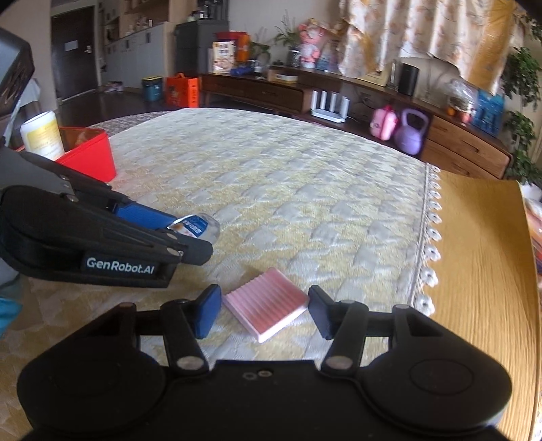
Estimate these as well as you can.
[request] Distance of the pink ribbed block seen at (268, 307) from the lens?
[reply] Approximately 13.3cm
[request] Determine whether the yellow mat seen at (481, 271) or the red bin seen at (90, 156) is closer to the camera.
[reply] The yellow mat
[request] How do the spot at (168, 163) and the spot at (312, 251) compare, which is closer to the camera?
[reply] The spot at (312, 251)
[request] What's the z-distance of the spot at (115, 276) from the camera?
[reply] Approximately 8.6cm
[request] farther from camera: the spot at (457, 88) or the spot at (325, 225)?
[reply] The spot at (457, 88)
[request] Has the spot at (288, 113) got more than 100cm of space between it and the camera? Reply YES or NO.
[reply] YES
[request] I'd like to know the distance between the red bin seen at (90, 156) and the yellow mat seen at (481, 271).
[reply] Approximately 44.6cm
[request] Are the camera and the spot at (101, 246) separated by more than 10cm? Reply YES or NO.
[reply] NO
